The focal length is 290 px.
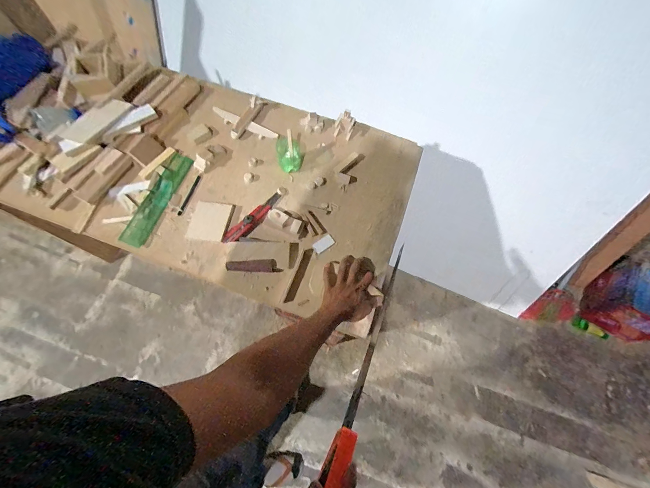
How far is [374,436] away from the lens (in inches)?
46.99

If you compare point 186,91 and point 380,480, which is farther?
point 380,480

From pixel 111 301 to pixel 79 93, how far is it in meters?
1.002

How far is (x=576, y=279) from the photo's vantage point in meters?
1.271

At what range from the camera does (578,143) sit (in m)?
0.990

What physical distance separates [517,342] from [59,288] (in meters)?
2.184

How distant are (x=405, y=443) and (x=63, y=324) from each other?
1.593 m

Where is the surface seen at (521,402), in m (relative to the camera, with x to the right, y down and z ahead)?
(0.825, 0.666, 1.205)

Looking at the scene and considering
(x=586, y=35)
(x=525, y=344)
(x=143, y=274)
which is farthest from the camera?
(x=143, y=274)

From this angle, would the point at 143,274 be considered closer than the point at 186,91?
No

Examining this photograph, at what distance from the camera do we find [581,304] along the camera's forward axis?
1328mm

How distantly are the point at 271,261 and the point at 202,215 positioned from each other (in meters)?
0.214

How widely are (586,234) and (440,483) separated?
1083mm

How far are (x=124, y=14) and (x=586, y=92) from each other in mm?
1590

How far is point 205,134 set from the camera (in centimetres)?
76.0

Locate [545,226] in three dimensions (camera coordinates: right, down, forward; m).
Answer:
(0.855, -0.069, 1.116)

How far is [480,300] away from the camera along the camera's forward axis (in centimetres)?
132.1

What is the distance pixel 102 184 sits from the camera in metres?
0.682

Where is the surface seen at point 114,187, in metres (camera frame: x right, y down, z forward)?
(-0.509, -0.135, 0.693)

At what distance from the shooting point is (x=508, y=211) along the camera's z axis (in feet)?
3.788

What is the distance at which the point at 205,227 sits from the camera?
2.207 ft

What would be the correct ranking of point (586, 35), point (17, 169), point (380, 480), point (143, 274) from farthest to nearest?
point (143, 274) → point (380, 480) → point (586, 35) → point (17, 169)
